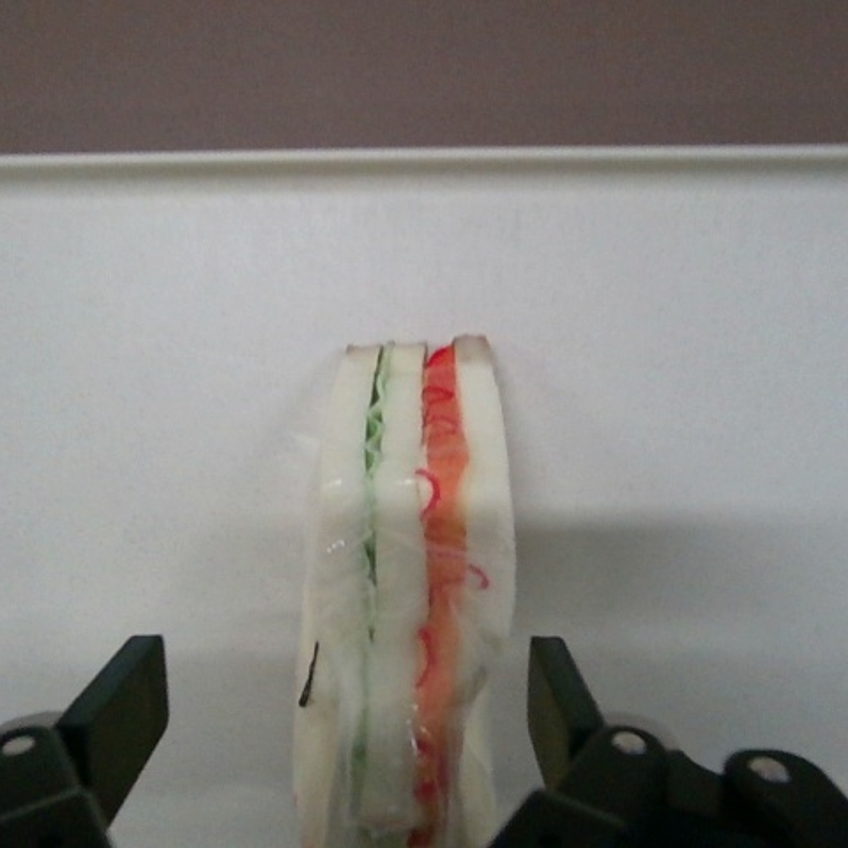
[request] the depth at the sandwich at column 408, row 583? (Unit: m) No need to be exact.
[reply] 0.16 meters
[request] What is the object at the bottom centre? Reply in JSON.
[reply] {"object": "sandwich in clear wrap"}
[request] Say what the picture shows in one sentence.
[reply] A wrapped sandwich with green and orange-red fillings sits on a white surface between two dark gripper jaws.
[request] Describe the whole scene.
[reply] A white-bread sandwich in clear wrap lies on a plain white surface with a raised edge. Two black gripper fingers reach in from the lower left and lower right. A brownish area is visible beyond the edge at the top.
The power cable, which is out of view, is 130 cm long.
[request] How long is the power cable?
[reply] 130 cm
